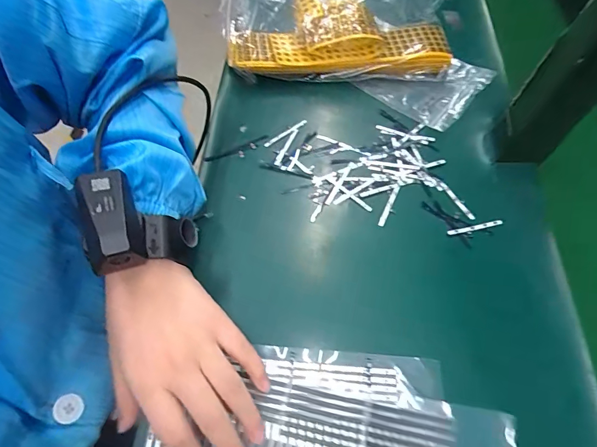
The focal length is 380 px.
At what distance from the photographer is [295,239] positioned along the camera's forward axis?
365 millimetres

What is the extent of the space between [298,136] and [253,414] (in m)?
0.284

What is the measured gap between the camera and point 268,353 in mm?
314

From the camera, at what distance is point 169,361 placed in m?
0.261

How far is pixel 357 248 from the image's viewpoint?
1.187ft

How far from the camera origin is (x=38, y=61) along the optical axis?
0.248 metres

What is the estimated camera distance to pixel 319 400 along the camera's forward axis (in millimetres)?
297

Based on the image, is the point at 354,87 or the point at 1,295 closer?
the point at 1,295

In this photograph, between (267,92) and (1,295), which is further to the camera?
(267,92)

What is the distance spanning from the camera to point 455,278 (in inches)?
13.96

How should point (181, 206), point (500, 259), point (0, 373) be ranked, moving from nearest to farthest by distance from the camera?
point (0, 373), point (181, 206), point (500, 259)

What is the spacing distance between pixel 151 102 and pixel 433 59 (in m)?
0.342

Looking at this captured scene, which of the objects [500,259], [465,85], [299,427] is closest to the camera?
[299,427]

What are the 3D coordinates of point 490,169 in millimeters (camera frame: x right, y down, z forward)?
(208, -59, 415)

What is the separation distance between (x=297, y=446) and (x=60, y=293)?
8.11 inches

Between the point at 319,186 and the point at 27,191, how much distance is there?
24.8cm

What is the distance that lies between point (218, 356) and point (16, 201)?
0.162 metres

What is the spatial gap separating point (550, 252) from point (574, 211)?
0.069 m

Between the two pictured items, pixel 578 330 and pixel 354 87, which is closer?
pixel 578 330

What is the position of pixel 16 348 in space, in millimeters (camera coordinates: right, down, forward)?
(-174, 77, 235)

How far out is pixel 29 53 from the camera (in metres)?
0.242

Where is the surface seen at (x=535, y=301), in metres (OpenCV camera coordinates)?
(0.211, 0.070, 0.341)

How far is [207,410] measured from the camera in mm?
258
